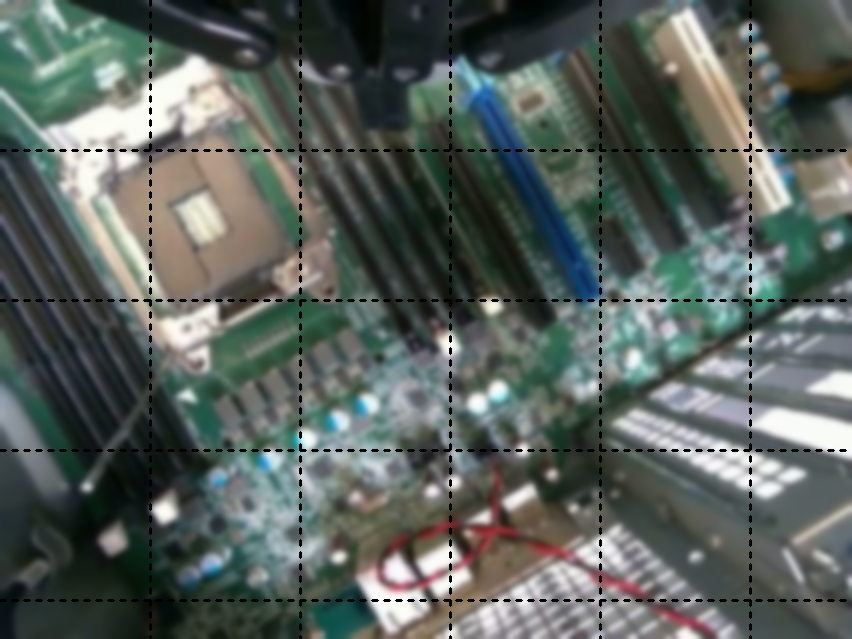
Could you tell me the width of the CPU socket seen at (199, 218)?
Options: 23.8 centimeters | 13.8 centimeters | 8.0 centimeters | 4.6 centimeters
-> 8.0 centimeters
